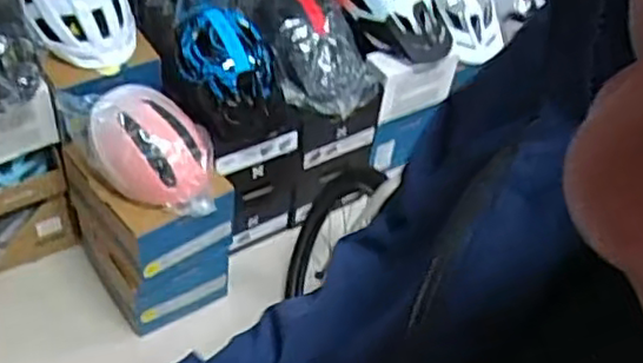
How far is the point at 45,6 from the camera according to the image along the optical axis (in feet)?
4.76

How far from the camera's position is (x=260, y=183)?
5.420 feet

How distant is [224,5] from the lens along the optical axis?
1565mm

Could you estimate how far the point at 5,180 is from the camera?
61.87 inches

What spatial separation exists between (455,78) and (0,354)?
1.21 m

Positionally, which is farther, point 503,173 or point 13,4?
point 13,4

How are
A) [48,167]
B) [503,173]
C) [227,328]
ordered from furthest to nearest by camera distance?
1. [227,328]
2. [48,167]
3. [503,173]

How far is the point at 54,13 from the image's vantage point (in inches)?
57.19

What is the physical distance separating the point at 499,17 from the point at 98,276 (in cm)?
117.6

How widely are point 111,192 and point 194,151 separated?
0.18 meters

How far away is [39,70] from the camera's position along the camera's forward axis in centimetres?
144.1

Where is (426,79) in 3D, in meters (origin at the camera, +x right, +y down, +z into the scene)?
(0.247, -0.239, 1.750)

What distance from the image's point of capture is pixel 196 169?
144.2cm

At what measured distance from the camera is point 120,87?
4.842 feet

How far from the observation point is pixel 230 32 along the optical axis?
1.56 meters

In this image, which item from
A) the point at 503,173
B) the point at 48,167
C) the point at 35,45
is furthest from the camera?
the point at 48,167

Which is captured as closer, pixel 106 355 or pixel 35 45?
pixel 35 45

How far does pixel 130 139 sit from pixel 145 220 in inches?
6.25

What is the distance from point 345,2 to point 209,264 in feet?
2.20

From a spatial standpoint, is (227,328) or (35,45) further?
(227,328)

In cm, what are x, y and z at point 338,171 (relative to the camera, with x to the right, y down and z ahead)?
(4.1, -2.4, 180.8)

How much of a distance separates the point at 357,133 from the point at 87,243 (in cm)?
69.0

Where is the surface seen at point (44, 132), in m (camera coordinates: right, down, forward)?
(-0.578, -0.102, 1.527)
